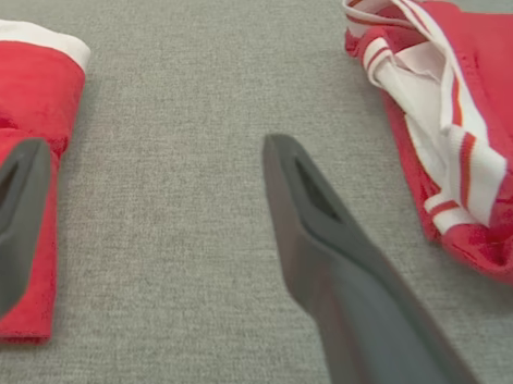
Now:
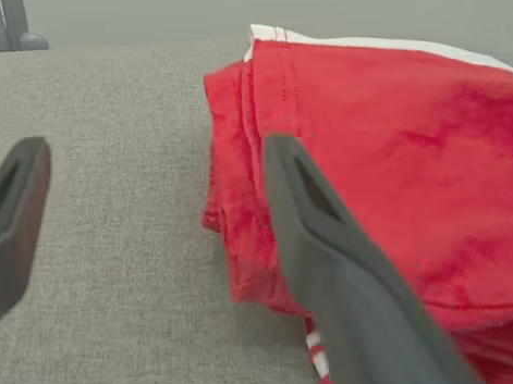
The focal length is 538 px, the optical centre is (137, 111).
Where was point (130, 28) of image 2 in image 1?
out of view
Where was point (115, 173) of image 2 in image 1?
[212, 80]
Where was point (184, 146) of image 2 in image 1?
[278, 57]
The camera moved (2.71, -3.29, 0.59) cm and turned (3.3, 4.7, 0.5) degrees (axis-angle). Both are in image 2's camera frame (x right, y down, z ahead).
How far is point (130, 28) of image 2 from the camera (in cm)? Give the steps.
Same point in image 1: out of view, so can't triangulate
Depth by eye ≈ 74.6 cm
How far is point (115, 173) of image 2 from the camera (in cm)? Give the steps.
Same point in image 1: (212, 80)
Lens distortion: small
Corrected for the turn = (212, 80) rotated by (-3.3, -4.7, -0.5) degrees = (167, 111)
Disparity in y = 111 - 173 = -62 px
Pixels from centre = 111 - 111 = 0 px
Depth = (focal length * move down - pixels from centre * move ahead) / disparity = (538 * (-3.29) - 0 * 0.59) / (-62) = (-1770.02 - 0) / (-62) = -1770.02 / (-62) = 28.5 cm
